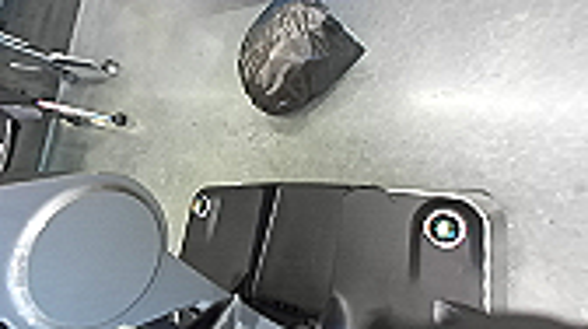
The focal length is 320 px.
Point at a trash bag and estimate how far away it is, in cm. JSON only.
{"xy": [302, 50], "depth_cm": 78.5}
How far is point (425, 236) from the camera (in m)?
0.476
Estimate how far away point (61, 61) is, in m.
1.678
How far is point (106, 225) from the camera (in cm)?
27.0
